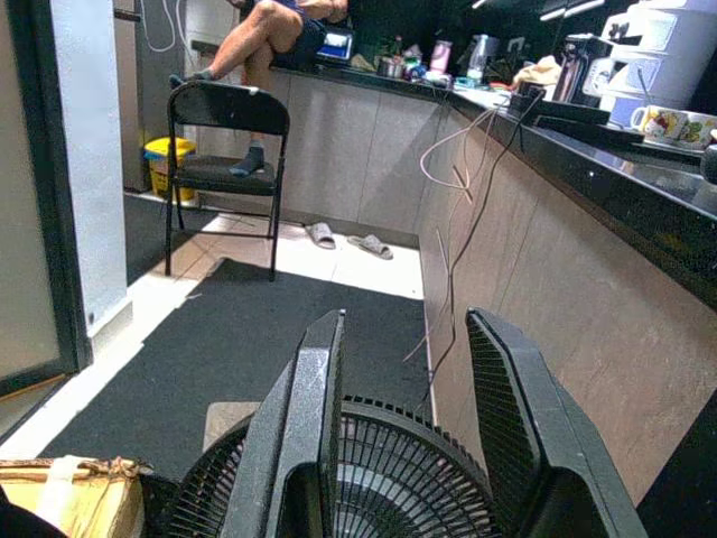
depth check: the spot at (699, 402) vs the spot at (646, 30), which is farther
1: the spot at (646, 30) 2: the spot at (699, 402)
Answer: 1
What's the distance from my viewpoint to the spot at (590, 344)?
1: 499 millimeters 2: 248 millimeters
Answer: 1
In this image, is the spot at (501, 376) over 100 millimeters away from the camera?
1: Yes 2: No
Answer: 2
Give me the depth of the spot at (571, 96).
1: 725 millimeters 2: 1415 millimeters 3: 372 millimeters 4: 190 millimeters
Answer: 2
Estimate the distance that separates the spot at (571, 96) and the spot at (646, 30).
1: 402 millimeters 2: 275 millimeters
Answer: 2
